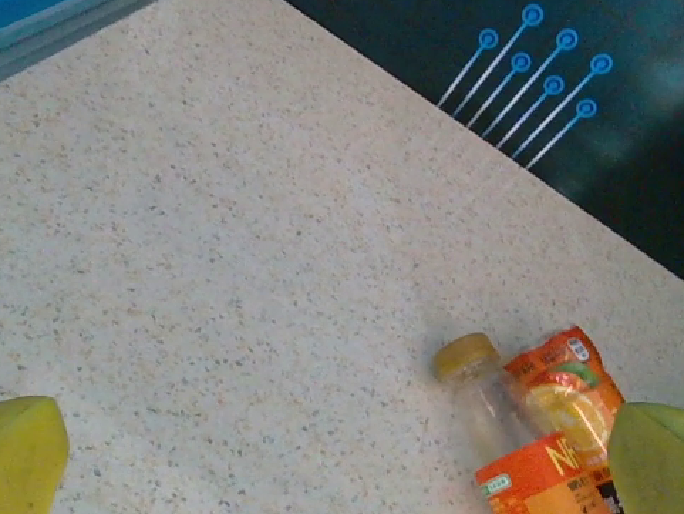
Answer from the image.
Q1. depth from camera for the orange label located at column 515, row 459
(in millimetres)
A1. The orange label located at column 515, row 459 is at a depth of 314 millimetres.

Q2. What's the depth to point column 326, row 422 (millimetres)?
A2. Along the camera's viewing axis, point column 326, row 422 is 328 millimetres out.

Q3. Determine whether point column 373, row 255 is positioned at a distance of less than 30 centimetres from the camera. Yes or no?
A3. No.

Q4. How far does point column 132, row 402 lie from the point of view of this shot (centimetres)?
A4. Point column 132, row 402 is at a depth of 28.8 centimetres.

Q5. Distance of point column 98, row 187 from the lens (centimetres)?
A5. The depth of point column 98, row 187 is 34.5 centimetres.

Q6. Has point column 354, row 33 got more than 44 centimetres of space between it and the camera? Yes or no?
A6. Yes.

